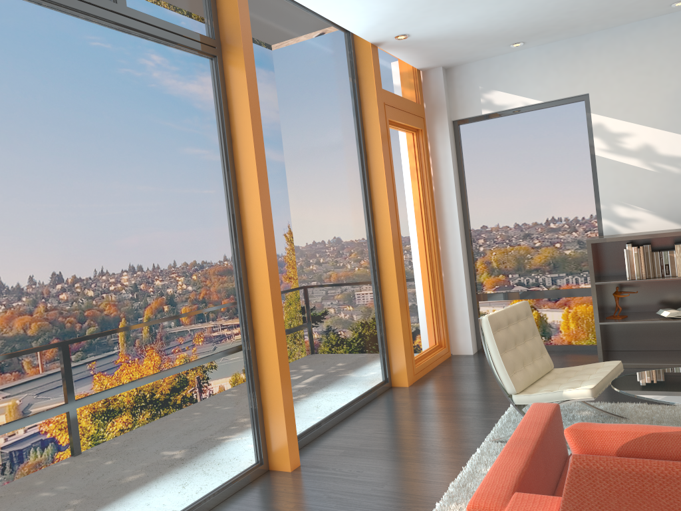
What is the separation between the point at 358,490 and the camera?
3.30m

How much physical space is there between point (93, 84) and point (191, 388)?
1.66 m

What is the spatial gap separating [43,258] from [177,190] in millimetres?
917

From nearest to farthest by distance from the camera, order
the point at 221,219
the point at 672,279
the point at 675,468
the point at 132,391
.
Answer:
1. the point at 675,468
2. the point at 132,391
3. the point at 221,219
4. the point at 672,279

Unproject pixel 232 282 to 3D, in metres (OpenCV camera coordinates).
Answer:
(-0.67, 0.20, 3.65)

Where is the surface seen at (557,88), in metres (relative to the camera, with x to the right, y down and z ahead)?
(2.19, -1.64, 5.96)

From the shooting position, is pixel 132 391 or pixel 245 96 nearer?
pixel 132 391

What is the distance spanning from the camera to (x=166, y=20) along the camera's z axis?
3.35 meters

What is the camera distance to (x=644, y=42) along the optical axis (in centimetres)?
557

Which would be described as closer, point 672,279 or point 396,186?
point 672,279

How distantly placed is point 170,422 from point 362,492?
3.68ft

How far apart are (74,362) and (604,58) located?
17.8 feet

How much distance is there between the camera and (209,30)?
3.67 meters

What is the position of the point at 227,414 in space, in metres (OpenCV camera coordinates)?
(-0.67, 0.98, 3.50)

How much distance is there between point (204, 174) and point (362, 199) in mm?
2086

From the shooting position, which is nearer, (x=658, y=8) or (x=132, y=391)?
(x=132, y=391)

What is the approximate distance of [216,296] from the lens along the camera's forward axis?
351 centimetres

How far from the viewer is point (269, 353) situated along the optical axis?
3698 millimetres

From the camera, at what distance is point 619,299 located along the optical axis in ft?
18.6

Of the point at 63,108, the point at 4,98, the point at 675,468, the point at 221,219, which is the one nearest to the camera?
the point at 675,468

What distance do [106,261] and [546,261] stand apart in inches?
185

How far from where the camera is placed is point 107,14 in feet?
9.65

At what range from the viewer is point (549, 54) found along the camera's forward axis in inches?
235
